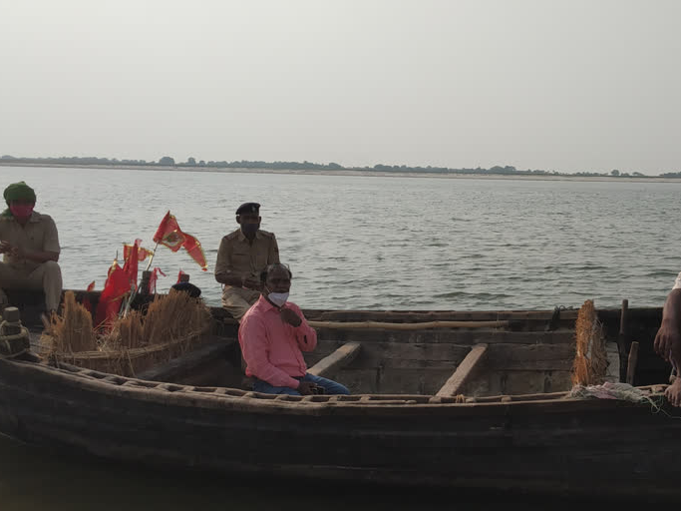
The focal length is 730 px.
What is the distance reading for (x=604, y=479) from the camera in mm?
4483

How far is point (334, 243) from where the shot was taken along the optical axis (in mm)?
26297

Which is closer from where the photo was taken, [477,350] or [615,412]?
[615,412]

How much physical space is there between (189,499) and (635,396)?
314 cm

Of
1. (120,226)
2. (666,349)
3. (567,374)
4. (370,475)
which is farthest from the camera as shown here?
(120,226)

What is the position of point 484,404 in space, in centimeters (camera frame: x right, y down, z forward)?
(87, 91, 444)

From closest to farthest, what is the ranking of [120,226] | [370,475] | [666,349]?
[666,349]
[370,475]
[120,226]

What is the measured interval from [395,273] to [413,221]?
18.7 metres

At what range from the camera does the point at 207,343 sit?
6844mm

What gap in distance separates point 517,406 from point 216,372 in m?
3.14

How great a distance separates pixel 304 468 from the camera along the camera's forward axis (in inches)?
192

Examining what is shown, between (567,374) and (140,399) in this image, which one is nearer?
(140,399)

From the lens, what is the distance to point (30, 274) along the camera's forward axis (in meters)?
7.12

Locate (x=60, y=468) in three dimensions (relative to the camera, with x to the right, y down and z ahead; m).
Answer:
(-2.23, 1.69, 5.75)

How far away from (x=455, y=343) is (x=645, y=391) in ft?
8.46

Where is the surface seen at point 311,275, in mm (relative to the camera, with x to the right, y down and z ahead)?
(-746, 527, 18756)

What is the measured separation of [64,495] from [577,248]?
76.0 feet

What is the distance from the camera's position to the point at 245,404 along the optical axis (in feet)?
15.6

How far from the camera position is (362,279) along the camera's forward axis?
18433 millimetres

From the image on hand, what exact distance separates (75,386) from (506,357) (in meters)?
3.59

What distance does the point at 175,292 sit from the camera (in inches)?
257

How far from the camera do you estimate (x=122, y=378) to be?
5.28 meters

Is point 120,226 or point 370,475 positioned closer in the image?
point 370,475
